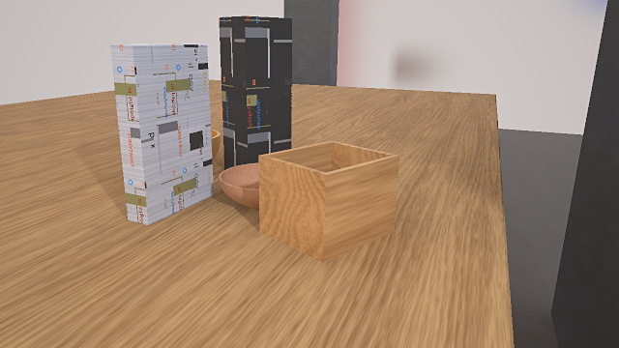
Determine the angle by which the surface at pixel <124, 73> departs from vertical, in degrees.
0°

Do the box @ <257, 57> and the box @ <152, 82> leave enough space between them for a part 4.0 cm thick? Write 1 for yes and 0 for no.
1

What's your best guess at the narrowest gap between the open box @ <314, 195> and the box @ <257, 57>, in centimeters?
11.6 cm

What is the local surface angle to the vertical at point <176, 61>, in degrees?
0°

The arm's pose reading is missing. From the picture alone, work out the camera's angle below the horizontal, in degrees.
16°

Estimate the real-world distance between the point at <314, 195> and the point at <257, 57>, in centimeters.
21.5 cm

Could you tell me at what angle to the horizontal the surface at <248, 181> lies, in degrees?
46°

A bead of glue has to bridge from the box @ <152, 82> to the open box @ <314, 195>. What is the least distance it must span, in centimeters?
8.7 cm

